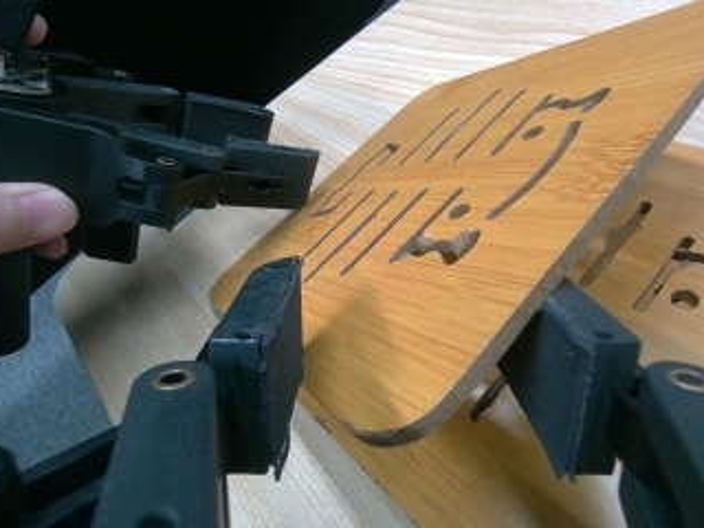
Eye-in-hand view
What distance is the spot at pixel 223,273 from the camera at? Use inches. Answer in JSON.

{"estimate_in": 7.8}

Please report the distance between the lens and the spot at pixel 251,357. Use inches. Answer in JSON.

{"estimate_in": 2.8}

What's the range from the camera to the spot at pixel 540,119? Use inches. Answer in JSON.

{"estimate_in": 4.9}

Which object lies further away from the lens, the spot at pixel 71,460 or the spot at pixel 27,359? Answer in JSON.

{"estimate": "spot at pixel 27,359"}

Which lies at a shorter distance from the camera: the spot at pixel 546,223 or the spot at pixel 152,452? Answer in JSON.

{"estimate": "spot at pixel 152,452"}

Could you work out the distance between the spot at pixel 152,452 and the spot at pixel 27,359? Use inches. Answer in JSON.

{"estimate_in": 57.3}

Report the point-to-point distance between the spot at pixel 546,223 and the spot at pixel 540,119. Use inches. Answer in JSON.

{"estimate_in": 2.0}

